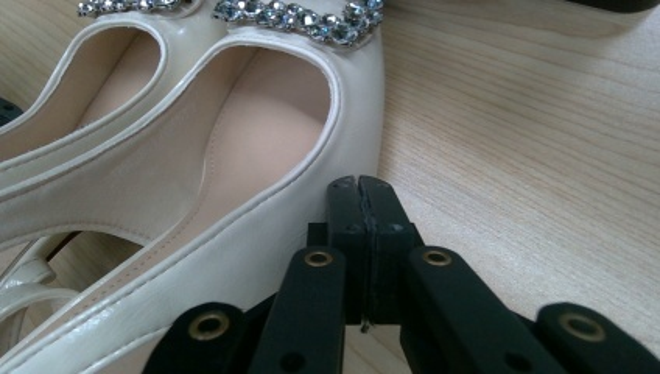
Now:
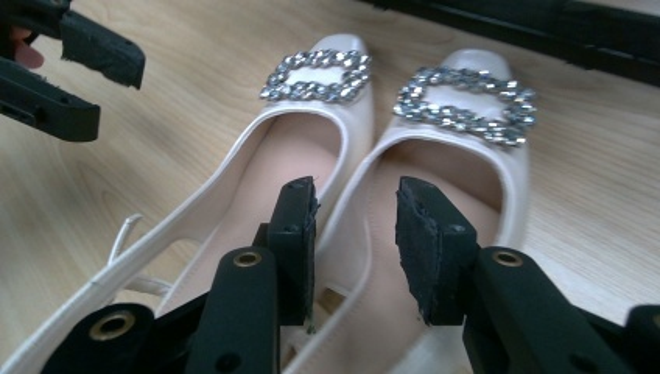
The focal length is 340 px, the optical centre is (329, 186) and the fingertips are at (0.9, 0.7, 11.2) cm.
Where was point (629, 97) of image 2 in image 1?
[515, 9]
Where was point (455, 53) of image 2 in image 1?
out of view
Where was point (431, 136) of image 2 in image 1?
[252, 39]
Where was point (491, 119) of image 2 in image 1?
[323, 14]
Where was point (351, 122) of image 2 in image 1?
[174, 34]
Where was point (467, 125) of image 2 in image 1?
[289, 20]
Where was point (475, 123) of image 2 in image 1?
[299, 18]
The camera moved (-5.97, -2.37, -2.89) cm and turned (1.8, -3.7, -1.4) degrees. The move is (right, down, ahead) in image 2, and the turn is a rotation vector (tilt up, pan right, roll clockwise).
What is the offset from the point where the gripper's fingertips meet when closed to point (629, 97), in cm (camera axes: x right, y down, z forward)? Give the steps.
Same point in image 1: (515, 9)
Lens distortion: small
Without the rotation = (515, 9) rotated by (-1.8, 3.7, 1.4) degrees = (546, 21)
Parallax in x = 546 - 629 = -83 px
Pixels from centre = 546 - 329 = 217 px
Depth = (focal length * move right - pixels from centre * move ahead) / parallax = (340 * (-5.97) - 217 * (-2.89)) / (-83) = (-2029.8 - (-627.13)) / (-83) = -1402.67 / (-83) = 16.9 cm
Right of the camera ≈ 15.1 cm
Down from the camera ≈ -4.5 cm
Offset = (right, down, depth) - fingertips = (15.1, -4.5, 16.9) - (0.9, 0.7, 11.2) = (14.2, -5.2, 5.7) cm
Between the fingers? no
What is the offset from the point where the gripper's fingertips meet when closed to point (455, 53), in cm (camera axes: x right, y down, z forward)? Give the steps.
Same point in image 1: out of view, so can't triangulate
Depth by eye ≈ 20.2 cm
Right of the camera ≈ 7.6 cm
Down from the camera ≈ -8.0 cm
Offset = (right, down, depth) - fingertips = (7.6, -8.0, 20.2) - (0.9, 0.7, 11.2) = (6.7, -8.7, 9.0) cm
Between the fingers? no
